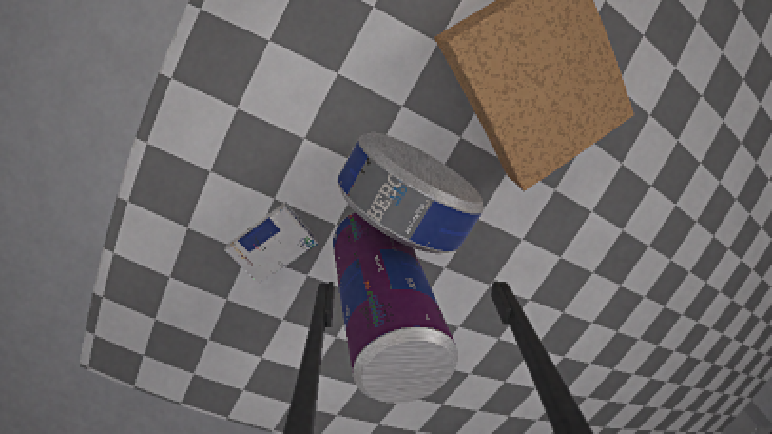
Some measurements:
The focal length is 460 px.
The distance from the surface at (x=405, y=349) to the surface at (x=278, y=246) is 141 mm.
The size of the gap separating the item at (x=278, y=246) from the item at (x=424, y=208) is 48 mm.
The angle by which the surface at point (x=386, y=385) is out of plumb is 90 deg.
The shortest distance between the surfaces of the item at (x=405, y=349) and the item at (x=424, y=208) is 14 mm.
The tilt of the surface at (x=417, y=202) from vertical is 74 deg.
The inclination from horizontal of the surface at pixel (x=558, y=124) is 0 deg.
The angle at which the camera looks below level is 61 deg.
